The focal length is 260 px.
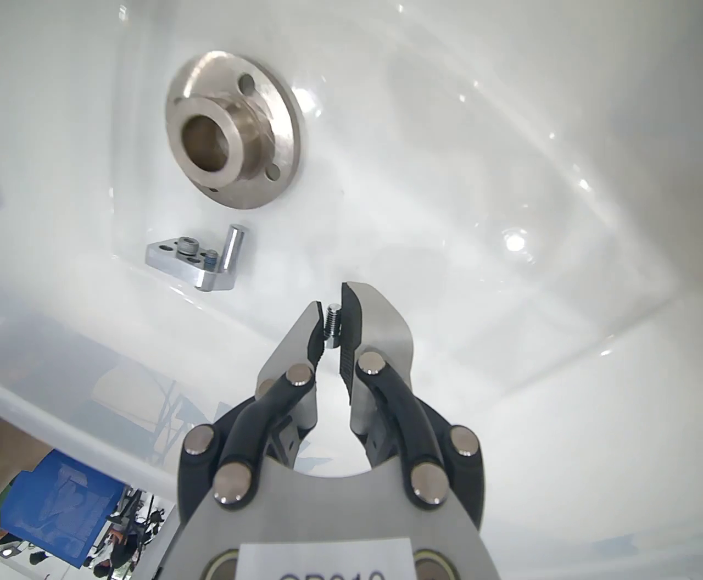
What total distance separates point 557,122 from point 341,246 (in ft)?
0.329

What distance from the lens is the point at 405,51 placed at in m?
0.086

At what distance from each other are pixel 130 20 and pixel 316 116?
8.3 cm

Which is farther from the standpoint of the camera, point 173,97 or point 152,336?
point 152,336

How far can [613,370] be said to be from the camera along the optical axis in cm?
15.1

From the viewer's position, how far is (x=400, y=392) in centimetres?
7.7

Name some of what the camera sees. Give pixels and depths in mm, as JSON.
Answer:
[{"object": "small bracket", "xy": [192, 260], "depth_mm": 141}, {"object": "flanged hub", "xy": [235, 144], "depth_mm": 95}, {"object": "small threaded bolt", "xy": [330, 329], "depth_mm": 119}]

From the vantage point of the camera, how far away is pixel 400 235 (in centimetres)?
12.7

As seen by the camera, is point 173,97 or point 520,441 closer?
point 173,97

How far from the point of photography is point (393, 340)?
0.094 meters

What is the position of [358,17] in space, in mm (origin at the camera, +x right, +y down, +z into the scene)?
(5, -91, 82)

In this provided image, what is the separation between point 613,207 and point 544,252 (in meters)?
0.031

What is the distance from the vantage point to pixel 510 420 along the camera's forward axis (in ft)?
0.640

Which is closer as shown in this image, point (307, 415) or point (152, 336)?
point (307, 415)

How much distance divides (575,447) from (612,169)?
0.751 ft

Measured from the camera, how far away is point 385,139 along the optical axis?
104mm

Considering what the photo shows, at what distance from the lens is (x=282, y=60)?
0.094 m

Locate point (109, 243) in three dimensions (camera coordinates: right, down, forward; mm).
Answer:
(-150, -29, 163)
